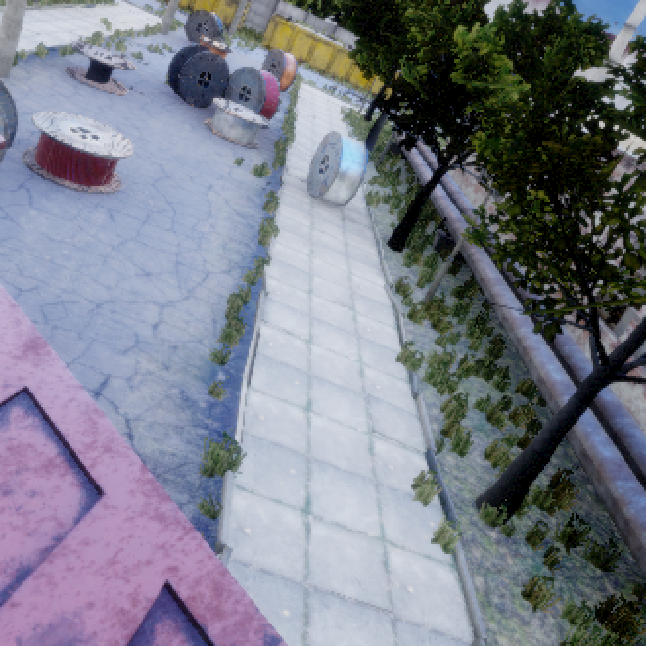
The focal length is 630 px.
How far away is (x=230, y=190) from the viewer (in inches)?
636

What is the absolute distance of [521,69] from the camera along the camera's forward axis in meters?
15.9

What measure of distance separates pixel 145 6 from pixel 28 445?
44.7 m

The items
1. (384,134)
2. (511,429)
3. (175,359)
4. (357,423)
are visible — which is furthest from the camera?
(384,134)

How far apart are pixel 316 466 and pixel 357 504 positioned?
2.29 ft

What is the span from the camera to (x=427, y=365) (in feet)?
41.5

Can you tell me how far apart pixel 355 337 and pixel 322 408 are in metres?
2.78

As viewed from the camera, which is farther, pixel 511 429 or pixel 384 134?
pixel 384 134

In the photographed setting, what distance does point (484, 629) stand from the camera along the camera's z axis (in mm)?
7362

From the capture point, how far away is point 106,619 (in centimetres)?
220

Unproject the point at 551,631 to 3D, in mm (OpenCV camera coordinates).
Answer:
(2667, 3595, 8059)

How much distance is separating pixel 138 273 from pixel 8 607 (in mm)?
8954

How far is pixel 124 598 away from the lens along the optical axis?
229cm

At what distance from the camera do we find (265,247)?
551 inches

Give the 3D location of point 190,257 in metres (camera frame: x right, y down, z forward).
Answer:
(-2.59, -1.31, 11.95)

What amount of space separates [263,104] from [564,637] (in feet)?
63.0

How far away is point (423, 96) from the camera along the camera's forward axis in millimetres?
14663

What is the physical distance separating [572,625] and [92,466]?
7.02 m

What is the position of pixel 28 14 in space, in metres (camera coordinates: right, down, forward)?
(-11.89, -12.44, 23.35)

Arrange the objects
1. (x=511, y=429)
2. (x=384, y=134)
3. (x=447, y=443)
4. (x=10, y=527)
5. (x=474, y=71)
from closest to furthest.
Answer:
(x=10, y=527), (x=447, y=443), (x=511, y=429), (x=474, y=71), (x=384, y=134)

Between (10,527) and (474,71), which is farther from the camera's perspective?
(474,71)

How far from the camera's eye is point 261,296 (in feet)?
38.0

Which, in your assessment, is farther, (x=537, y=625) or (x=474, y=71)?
(x=474, y=71)
